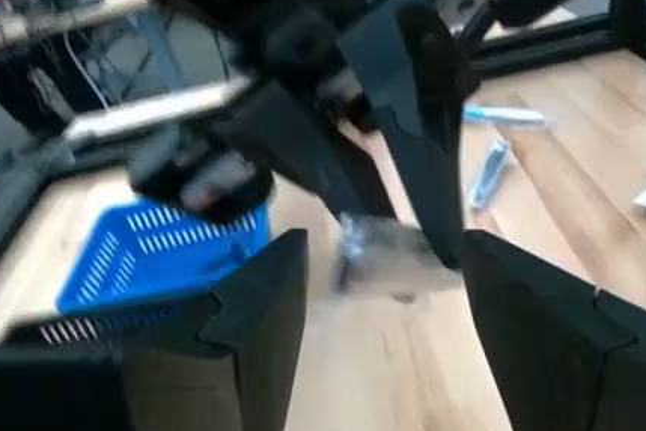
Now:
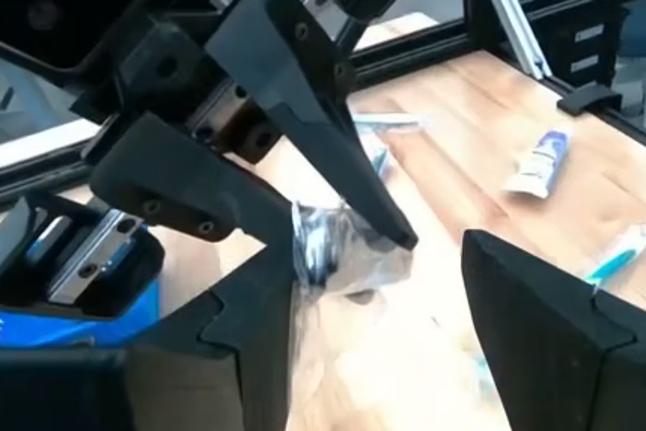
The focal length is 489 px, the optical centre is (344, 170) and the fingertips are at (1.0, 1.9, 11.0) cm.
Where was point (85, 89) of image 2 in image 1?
[241, 46]
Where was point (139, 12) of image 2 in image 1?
out of view
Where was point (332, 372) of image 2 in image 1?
[427, 362]
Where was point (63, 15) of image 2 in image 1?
out of view
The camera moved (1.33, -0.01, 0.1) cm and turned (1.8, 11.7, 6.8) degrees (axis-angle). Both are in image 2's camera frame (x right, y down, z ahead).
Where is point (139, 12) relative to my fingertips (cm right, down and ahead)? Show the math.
In image 1: out of view, so can't triangulate
Estimated depth ≈ 14.3 cm
Right of the camera = (x - centre x) · depth / focal length = (139 - 344) · 14.3 / 489 = -6.0 cm
Down from the camera = (y - centre y) · depth / focal length = (12 - 170) · 14.3 / 489 = -4.6 cm
From the fingertips = (right, down, depth) - fingertips = (-6.0, -4.6, 14.3) - (1.0, 1.9, 11.0) = (-7.0, -6.5, 3.3) cm
Between the fingers? no
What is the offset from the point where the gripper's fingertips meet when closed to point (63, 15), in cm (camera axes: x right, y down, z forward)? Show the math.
In image 1: out of view, so can't triangulate
Estimated depth ≈ 12.8 cm
Right of the camera = (x - centre x) · depth / focal length = (63 - 344) · 12.8 / 489 = -7.4 cm
Down from the camera = (y - centre y) · depth / focal length = (15 - 170) · 12.8 / 489 = -4.1 cm
From the fingertips = (right, down, depth) - fingertips = (-7.4, -4.1, 12.8) - (1.0, 1.9, 11.0) = (-8.4, -6.0, 1.8) cm
Between the fingers? no
